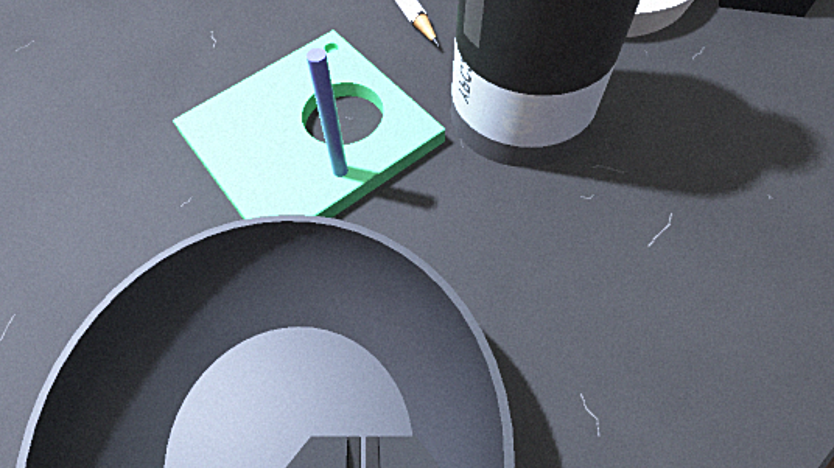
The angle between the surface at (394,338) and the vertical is 45°.
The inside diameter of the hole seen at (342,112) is 4.0 cm.
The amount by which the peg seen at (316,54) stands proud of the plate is 7.0 cm.
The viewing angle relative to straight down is 29°.
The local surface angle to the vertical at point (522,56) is 0°.
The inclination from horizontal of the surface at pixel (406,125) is 0°.
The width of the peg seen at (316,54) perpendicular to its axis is 0.7 cm.
